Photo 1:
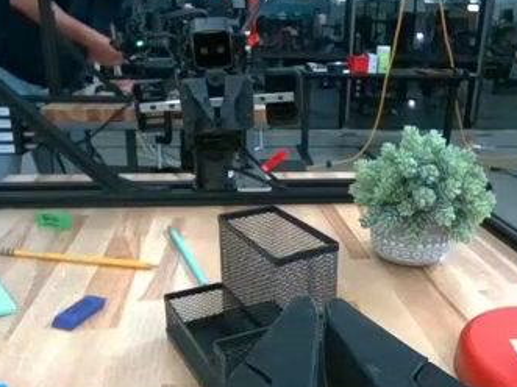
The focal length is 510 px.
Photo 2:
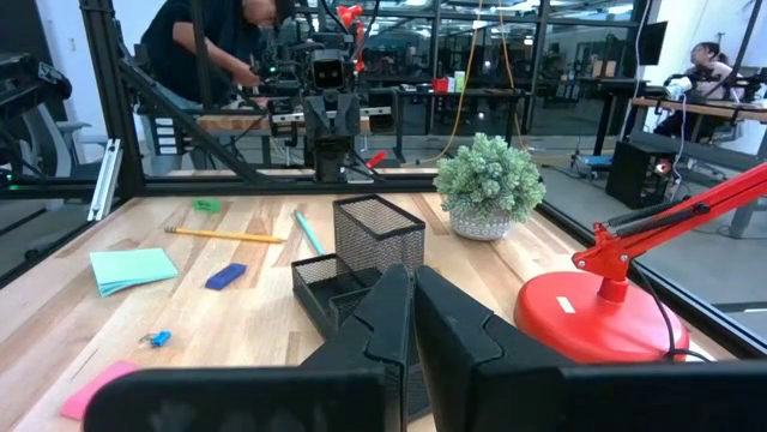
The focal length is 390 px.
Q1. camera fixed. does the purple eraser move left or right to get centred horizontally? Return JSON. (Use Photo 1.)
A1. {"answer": "right"}

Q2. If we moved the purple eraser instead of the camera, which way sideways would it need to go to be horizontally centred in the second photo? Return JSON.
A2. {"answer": "right"}

